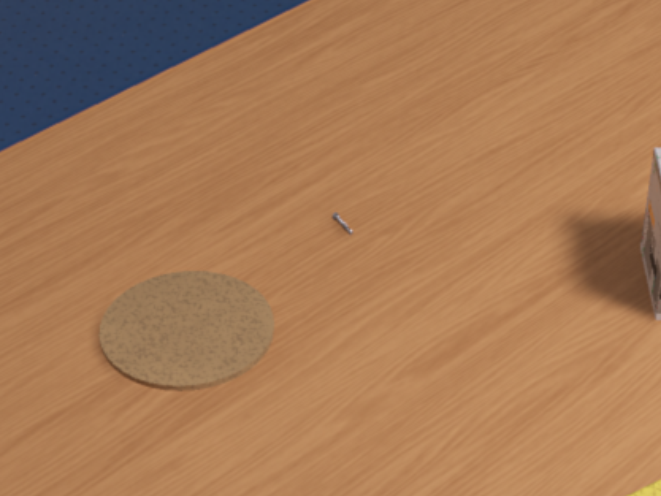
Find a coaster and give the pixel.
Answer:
(186, 330)

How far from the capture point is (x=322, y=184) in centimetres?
100.4

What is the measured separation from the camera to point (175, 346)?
0.878 m

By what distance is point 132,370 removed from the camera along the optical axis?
33.99 inches

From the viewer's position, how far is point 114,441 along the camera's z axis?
2.709ft

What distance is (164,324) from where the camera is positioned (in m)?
0.894

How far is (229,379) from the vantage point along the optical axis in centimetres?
86.0

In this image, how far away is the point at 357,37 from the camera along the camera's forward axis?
1.147 m
